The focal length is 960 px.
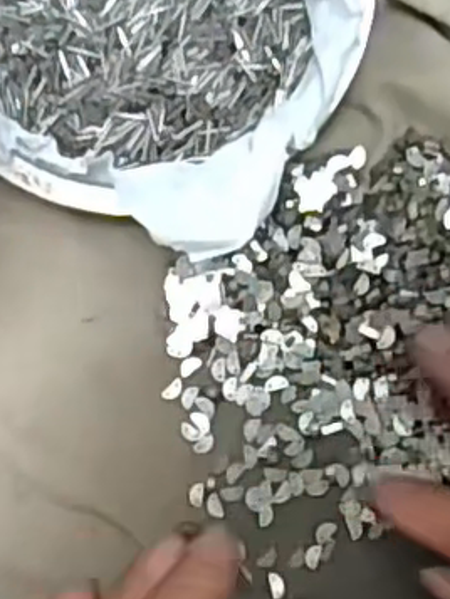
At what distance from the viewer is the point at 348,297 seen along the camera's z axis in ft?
0.85

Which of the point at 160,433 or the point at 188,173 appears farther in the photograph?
the point at 160,433

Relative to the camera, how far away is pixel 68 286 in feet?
0.86

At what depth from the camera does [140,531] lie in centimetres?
25.9

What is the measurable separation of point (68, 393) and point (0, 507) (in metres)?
0.04

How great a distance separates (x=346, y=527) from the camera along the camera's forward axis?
26.1cm

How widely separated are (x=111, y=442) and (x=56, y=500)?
0.073ft

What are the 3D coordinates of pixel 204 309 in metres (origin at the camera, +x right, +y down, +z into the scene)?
(-0.006, 0.003, 0.261)

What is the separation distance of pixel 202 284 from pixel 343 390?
0.05 metres

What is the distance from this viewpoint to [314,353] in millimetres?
261

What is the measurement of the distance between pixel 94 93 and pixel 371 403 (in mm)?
115

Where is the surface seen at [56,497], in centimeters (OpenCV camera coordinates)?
(-4.6, 5.4, 26.1)

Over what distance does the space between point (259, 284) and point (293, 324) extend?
14 millimetres

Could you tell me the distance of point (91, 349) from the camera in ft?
0.86

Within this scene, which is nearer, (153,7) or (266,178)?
(266,178)

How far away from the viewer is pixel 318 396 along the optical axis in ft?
0.86

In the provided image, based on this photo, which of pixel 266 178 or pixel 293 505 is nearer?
pixel 266 178

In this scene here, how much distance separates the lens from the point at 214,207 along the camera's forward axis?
231 millimetres

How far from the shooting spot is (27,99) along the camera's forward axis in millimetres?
266

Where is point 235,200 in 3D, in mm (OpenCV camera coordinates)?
(3, -24, 231)

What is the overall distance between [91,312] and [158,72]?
2.74 inches
